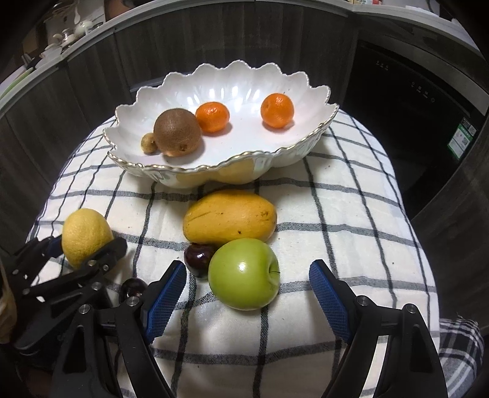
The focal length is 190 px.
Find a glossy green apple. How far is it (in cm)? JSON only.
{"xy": [243, 277], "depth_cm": 10.4}
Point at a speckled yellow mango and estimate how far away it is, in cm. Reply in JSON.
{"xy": [225, 216], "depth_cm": 13.7}
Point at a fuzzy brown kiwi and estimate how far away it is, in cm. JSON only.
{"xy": [177, 132], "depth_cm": 17.7}
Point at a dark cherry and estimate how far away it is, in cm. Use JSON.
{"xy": [197, 256], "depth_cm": 13.3}
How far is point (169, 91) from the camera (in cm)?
25.4
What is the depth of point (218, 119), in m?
0.21
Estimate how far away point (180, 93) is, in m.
0.27
